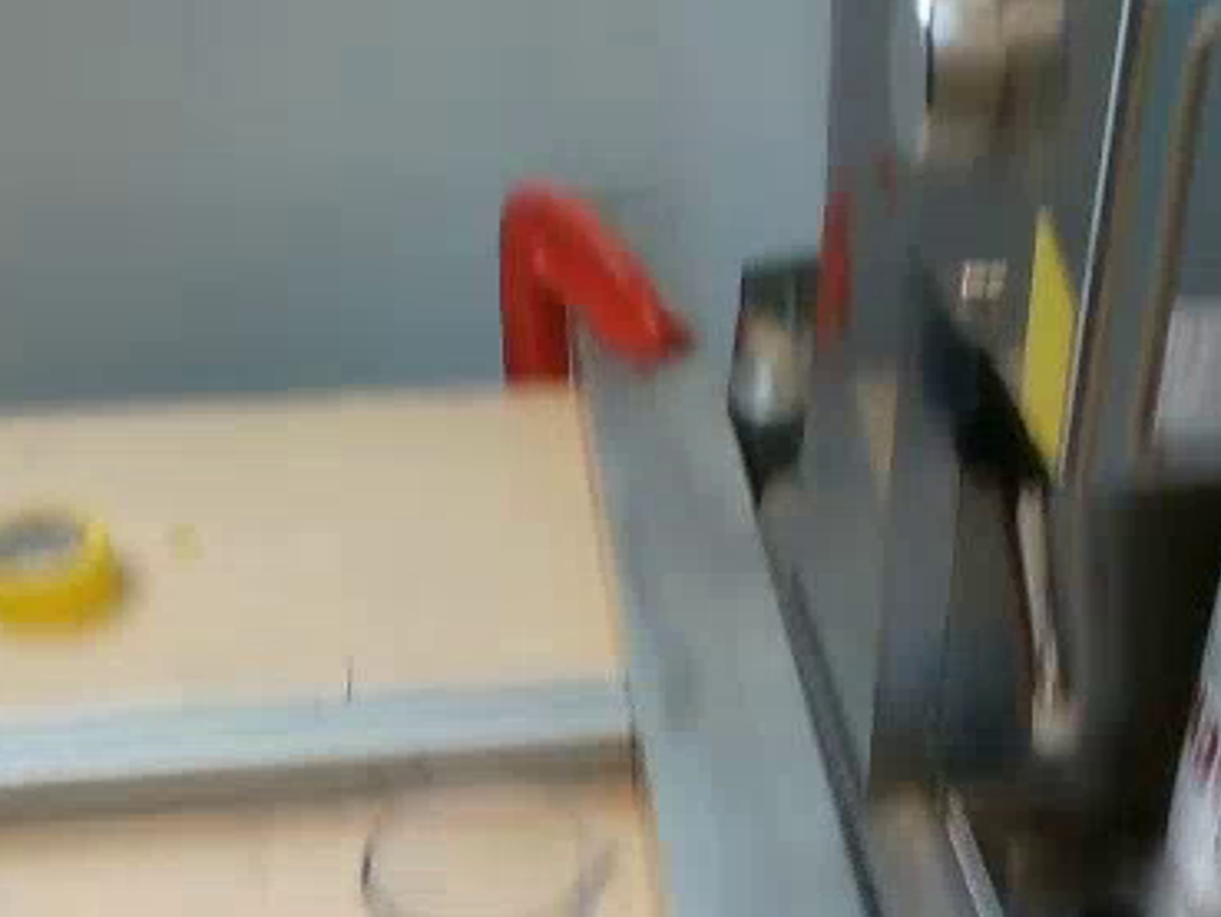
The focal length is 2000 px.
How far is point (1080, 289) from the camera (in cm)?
34.6
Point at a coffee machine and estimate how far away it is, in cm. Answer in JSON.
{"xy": [1219, 210], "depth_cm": 32.9}
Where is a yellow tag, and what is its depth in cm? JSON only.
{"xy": [1050, 342], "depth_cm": 36.6}
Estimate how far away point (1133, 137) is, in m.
0.322
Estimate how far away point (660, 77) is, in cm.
91.8
